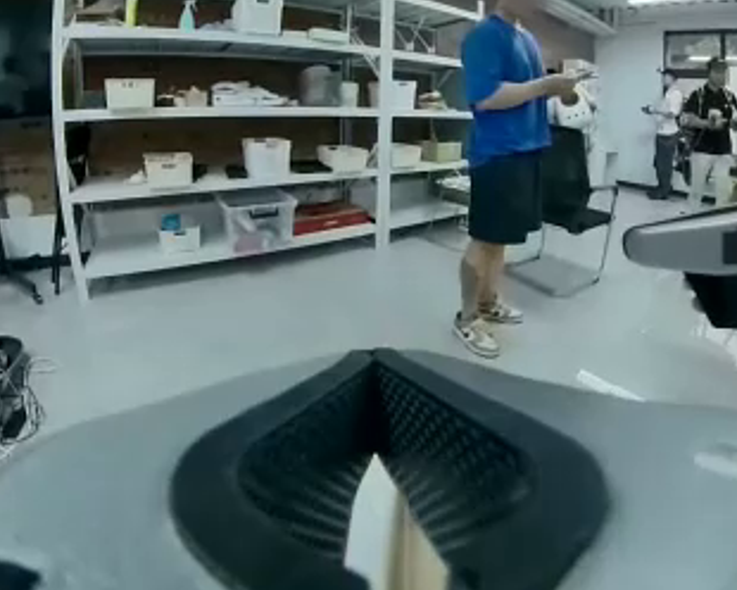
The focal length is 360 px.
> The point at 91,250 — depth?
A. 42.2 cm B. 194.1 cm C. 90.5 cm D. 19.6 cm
B
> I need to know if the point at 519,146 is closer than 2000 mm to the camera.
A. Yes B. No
A
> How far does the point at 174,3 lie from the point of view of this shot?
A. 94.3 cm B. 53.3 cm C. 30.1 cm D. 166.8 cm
D
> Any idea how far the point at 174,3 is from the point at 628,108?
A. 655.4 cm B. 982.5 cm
A
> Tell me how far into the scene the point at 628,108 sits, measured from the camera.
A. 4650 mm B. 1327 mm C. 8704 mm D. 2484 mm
A
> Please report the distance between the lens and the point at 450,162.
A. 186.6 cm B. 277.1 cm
B
